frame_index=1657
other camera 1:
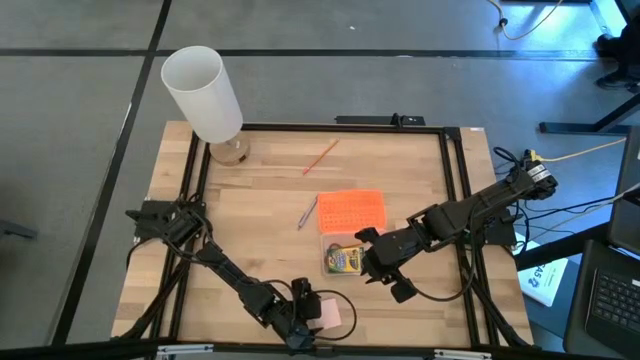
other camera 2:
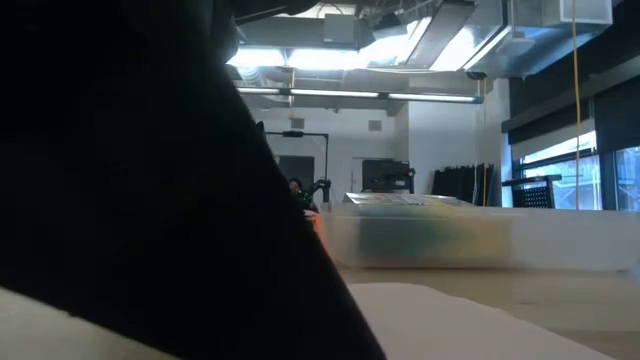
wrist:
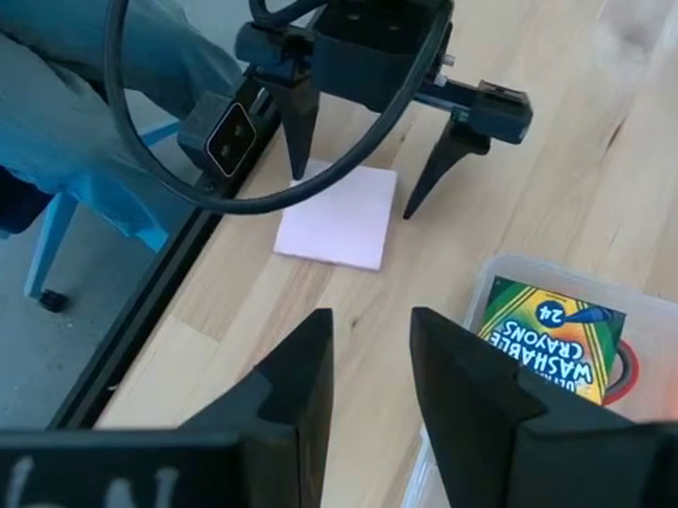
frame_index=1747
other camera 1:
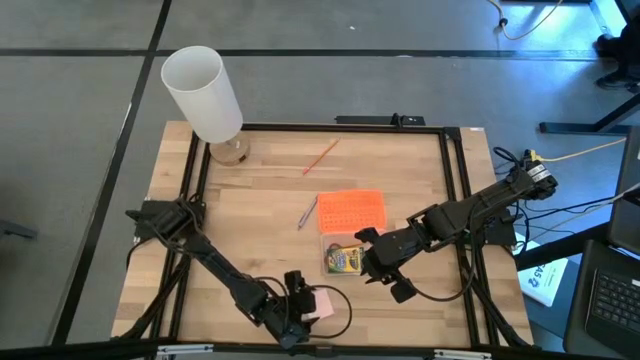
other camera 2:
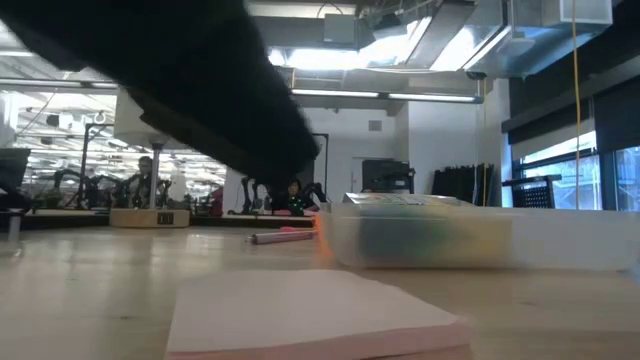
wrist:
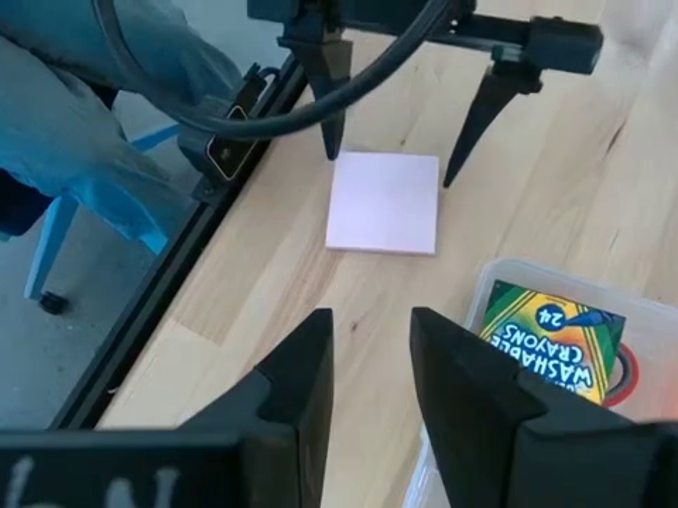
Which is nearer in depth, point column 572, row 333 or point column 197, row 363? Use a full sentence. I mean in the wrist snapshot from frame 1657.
Of the two, point column 572, row 333 and point column 197, row 363, the one nearest the camera is point column 572, row 333.
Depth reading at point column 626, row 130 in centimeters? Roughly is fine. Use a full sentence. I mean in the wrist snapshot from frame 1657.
The estimated depth of point column 626, row 130 from the camera is 33 centimeters.
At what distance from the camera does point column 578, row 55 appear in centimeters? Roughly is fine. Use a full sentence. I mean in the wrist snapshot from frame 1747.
Point column 578, row 55 sits 21 centimeters from the camera.
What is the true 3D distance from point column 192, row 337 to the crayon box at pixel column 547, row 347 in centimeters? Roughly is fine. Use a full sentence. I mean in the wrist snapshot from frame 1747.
The vector from point column 192, row 337 to the crayon box at pixel column 547, row 347 has a length of 23 centimeters.
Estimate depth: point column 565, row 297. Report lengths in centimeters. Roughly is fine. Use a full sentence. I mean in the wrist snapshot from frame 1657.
From the lens, point column 565, row 297 is about 25 centimeters away.
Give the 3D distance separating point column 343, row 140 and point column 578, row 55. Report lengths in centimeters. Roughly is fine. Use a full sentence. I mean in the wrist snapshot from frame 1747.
The vector from point column 343, row 140 to point column 578, row 55 has a length of 18 centimeters.
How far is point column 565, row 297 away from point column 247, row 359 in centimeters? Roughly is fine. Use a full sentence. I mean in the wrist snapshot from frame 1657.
As the crow flies, point column 565, row 297 to point column 247, row 359 is 20 centimeters.
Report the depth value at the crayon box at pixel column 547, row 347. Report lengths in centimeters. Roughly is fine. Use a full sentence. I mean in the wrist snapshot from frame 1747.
The distance from the camera to the crayon box at pixel column 547, row 347 is 25 centimeters.
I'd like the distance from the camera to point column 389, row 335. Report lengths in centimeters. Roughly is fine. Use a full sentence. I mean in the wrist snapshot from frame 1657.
The range from the camera to point column 389, row 335 is 30 centimeters.
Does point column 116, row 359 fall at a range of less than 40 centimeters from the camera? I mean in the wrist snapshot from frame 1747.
yes
